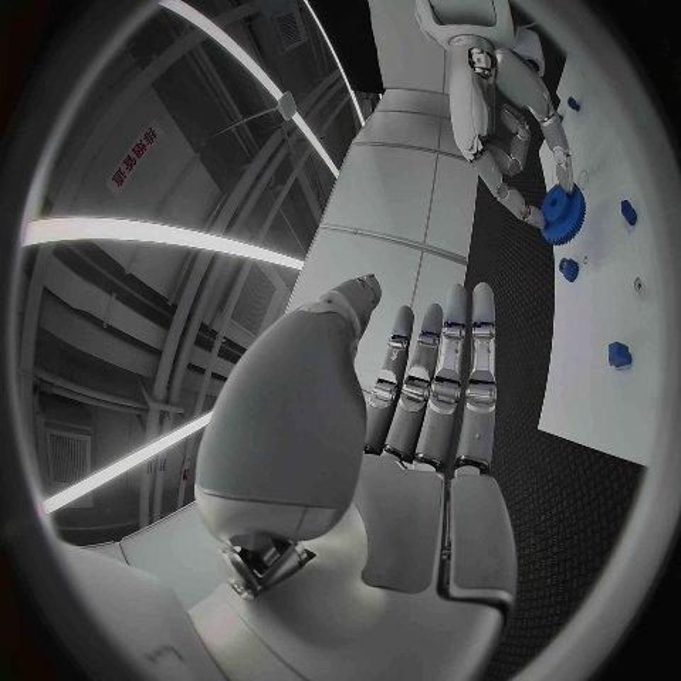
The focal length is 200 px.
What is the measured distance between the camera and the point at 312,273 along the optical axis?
1.447 meters

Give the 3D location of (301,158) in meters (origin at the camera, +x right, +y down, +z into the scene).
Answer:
(-0.651, -2.294, 2.437)

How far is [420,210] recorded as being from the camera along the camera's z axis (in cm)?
126.1

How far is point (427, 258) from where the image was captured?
3.913 feet

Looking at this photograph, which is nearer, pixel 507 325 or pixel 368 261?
pixel 507 325

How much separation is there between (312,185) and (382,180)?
6.987ft

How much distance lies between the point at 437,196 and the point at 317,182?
2592mm

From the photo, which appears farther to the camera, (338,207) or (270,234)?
(270,234)

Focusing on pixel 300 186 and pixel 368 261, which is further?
pixel 300 186

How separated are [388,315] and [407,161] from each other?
1.193 metres

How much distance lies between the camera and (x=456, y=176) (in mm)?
1197

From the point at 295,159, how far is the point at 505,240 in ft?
10.392

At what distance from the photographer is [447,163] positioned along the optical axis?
1.238 meters

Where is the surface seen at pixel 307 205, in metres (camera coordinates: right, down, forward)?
(-0.652, -1.982, 3.091)

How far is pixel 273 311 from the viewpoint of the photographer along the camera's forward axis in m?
3.115

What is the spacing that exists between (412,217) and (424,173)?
0.418m

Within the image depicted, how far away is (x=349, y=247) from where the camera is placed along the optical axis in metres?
1.391

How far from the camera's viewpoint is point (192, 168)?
146.7cm

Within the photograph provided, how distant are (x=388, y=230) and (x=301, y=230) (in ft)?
7.700

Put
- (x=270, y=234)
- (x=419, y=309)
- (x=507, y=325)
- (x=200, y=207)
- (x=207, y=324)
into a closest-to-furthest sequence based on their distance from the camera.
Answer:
(x=507, y=325) → (x=419, y=309) → (x=200, y=207) → (x=207, y=324) → (x=270, y=234)

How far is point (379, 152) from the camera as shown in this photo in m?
1.486

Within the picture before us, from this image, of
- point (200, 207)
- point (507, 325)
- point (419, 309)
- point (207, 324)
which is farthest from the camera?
point (207, 324)

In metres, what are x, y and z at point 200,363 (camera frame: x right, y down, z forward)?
(-1.891, 0.215, 2.152)
